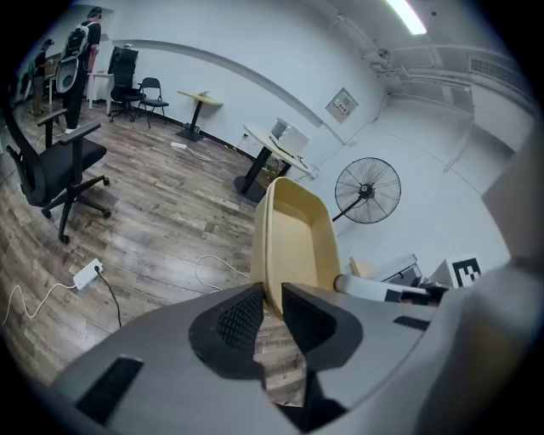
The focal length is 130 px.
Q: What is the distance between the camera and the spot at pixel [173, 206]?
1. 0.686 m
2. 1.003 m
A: 2
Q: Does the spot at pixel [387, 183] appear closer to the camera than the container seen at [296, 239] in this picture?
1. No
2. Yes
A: 1
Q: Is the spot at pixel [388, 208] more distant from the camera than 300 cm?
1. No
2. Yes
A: 1
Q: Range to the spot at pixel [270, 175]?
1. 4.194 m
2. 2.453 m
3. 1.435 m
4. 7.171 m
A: 2
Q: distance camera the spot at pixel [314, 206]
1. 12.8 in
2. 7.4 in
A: 2
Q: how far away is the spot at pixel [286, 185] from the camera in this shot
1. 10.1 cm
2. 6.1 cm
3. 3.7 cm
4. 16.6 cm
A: 4
